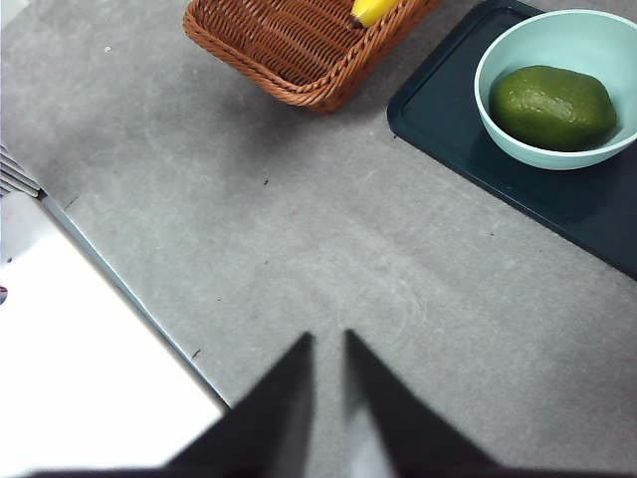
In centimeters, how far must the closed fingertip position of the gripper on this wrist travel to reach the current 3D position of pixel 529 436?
22.9

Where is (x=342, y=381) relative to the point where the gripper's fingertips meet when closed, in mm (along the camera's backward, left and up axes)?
(-205, -11, -76)

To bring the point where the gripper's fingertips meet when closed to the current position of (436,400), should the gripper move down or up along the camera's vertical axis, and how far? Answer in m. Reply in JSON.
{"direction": "down", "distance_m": 0.082}

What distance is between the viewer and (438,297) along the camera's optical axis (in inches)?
13.09

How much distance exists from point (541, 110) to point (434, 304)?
15.4 centimetres

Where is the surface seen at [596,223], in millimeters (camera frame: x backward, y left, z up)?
(-321, -192, 10)

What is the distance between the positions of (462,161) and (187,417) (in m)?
0.296

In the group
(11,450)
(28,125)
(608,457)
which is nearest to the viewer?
(608,457)

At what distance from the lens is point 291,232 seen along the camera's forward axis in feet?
1.262

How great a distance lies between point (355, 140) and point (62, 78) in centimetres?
38.4

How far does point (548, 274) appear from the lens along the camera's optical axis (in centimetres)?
31.9

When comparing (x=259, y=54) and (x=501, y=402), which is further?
(x=259, y=54)

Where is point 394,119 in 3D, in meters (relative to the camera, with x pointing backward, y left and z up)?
(-0.394, -0.060, 0.104)

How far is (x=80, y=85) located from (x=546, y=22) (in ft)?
1.612

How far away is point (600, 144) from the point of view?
1.064ft

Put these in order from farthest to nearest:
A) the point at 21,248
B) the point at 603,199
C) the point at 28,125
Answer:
1. the point at 28,125
2. the point at 21,248
3. the point at 603,199

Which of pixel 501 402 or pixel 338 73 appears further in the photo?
pixel 338 73

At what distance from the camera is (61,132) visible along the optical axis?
50.6 cm

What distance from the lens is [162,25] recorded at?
1.731ft

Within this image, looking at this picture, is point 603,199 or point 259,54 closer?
point 603,199

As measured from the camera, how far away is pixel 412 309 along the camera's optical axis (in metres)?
0.334

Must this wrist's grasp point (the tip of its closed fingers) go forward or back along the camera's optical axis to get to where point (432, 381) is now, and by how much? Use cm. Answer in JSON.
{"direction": "forward", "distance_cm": 18.9}

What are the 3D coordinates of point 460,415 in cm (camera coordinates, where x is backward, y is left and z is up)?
(-30.1, -8.9, -11.9)

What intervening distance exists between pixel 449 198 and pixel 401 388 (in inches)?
11.39

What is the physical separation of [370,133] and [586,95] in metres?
0.167

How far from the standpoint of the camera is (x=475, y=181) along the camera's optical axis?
1.169 ft

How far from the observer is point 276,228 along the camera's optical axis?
390 mm
